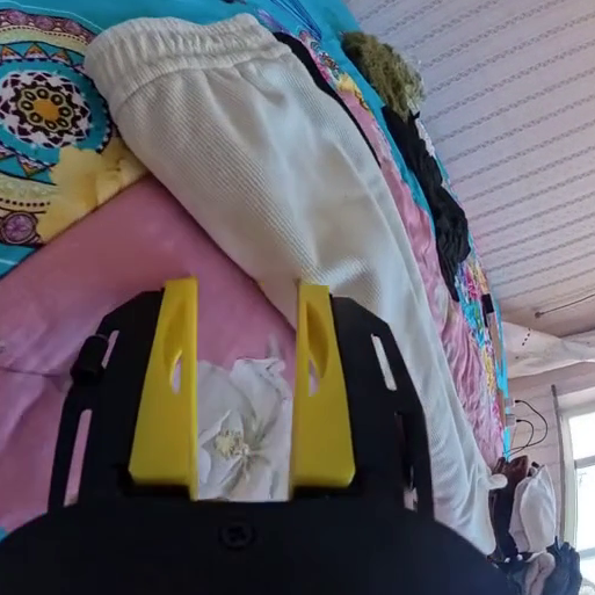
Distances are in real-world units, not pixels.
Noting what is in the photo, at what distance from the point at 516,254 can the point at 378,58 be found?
166.3 cm

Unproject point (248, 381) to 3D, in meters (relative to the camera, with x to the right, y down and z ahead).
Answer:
(-0.031, 0.055, 0.209)

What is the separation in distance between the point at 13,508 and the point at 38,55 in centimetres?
27.8

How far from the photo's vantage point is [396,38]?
1.425 meters

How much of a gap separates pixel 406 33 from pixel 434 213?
1276mm

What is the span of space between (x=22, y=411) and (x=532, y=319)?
2821mm

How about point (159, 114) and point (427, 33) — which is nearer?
point (159, 114)

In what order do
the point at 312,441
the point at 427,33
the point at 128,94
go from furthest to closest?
the point at 427,33 → the point at 128,94 → the point at 312,441

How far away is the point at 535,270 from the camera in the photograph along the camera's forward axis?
6.439 feet

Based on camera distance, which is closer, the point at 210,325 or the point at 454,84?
the point at 210,325

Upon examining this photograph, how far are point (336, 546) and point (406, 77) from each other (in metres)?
1.409

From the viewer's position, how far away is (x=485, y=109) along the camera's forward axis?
1.502 metres

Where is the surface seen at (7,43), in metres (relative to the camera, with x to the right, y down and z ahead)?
(-0.189, -0.171, 0.117)

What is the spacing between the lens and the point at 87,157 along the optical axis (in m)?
0.158

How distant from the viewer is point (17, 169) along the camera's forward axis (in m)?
0.122

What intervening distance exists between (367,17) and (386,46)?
0.641 m

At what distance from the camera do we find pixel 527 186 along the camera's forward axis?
5.474 ft

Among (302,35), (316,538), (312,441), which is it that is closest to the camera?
(316,538)

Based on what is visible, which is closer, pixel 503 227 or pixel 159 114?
pixel 159 114

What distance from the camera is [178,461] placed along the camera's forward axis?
0.062m

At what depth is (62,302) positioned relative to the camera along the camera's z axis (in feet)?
0.433

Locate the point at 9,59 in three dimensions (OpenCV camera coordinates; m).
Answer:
(-0.180, -0.153, 0.118)

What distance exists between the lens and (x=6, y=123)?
0.388ft
